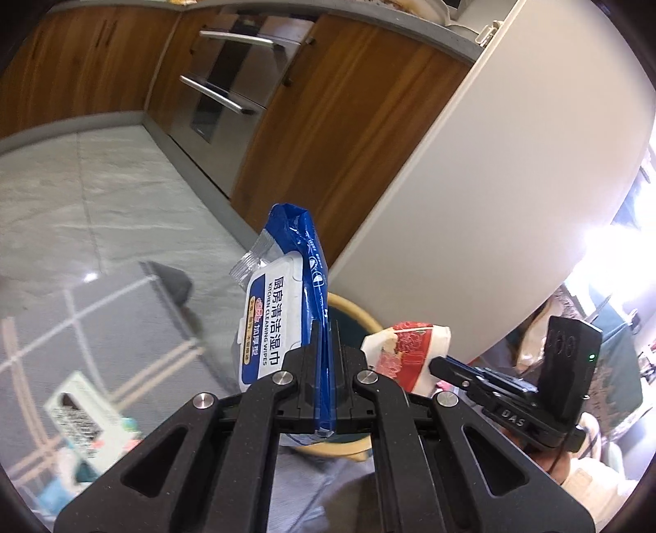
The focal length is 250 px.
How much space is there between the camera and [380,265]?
0.42 meters

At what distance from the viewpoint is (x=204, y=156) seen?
2.503ft

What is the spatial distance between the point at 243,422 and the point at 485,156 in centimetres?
38.4

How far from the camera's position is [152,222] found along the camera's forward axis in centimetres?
65.7

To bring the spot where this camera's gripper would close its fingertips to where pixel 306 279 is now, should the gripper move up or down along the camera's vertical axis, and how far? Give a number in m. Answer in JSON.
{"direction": "up", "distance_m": 0.029}

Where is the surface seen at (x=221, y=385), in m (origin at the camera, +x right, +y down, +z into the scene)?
(-0.122, 0.138, 0.258)

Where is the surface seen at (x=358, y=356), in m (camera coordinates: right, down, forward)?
(0.013, 0.034, 0.093)

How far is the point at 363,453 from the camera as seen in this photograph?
0.24m

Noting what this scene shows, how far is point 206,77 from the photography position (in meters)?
0.65

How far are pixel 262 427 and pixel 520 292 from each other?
0.40m

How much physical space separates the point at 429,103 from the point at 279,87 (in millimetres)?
383

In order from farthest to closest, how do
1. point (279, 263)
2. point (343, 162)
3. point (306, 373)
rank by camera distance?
point (343, 162)
point (279, 263)
point (306, 373)

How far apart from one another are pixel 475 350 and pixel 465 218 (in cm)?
22.7

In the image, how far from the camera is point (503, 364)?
1.377ft

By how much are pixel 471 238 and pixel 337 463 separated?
0.36 metres

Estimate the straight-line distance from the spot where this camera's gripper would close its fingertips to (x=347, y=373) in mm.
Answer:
49

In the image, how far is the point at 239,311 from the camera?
623mm

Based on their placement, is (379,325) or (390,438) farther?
(379,325)

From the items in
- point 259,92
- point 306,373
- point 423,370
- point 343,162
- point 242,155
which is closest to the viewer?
point 306,373

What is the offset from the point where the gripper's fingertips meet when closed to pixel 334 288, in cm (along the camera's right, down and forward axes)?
(1.9, 0.1, 35.1)

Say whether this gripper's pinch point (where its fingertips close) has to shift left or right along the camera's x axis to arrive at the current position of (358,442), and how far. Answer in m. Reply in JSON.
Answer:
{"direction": "right", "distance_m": 0.042}

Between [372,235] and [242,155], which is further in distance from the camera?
[242,155]

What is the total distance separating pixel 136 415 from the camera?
7.02 inches

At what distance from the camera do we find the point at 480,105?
249 millimetres

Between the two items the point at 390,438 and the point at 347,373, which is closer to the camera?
the point at 390,438

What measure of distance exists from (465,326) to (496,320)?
5.6 centimetres

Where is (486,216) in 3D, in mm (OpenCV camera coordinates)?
(231, -75, 301)
